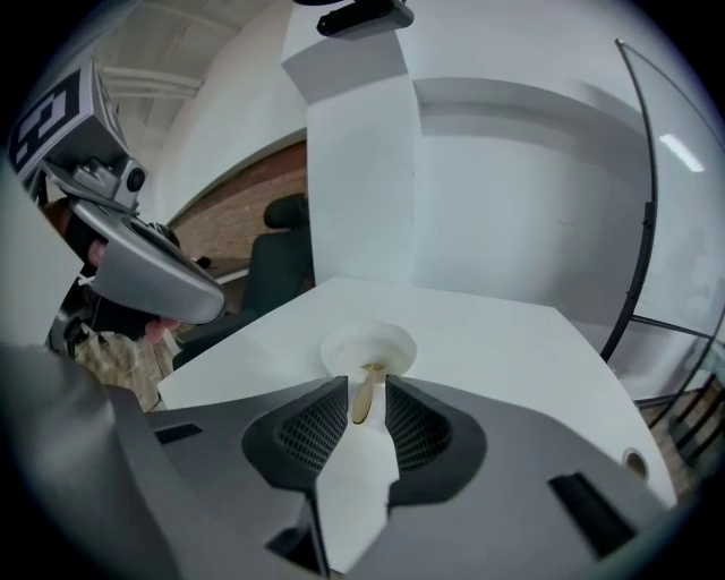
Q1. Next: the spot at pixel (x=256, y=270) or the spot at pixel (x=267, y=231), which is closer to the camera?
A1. the spot at pixel (x=256, y=270)

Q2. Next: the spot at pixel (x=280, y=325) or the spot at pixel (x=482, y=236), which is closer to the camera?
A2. the spot at pixel (x=280, y=325)

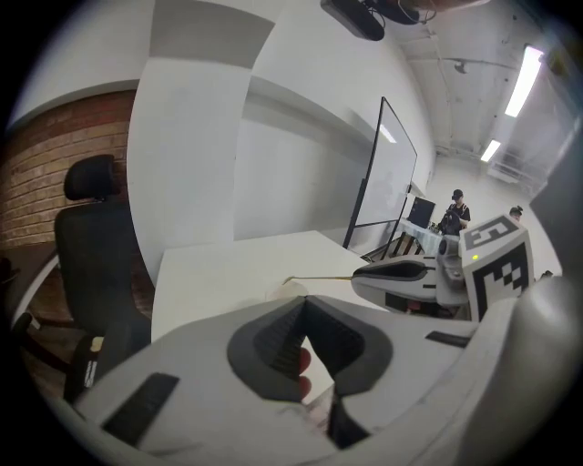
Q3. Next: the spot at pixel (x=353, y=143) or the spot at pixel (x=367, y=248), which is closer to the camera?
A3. the spot at pixel (x=353, y=143)

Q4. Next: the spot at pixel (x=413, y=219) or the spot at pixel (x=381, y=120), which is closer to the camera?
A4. the spot at pixel (x=381, y=120)

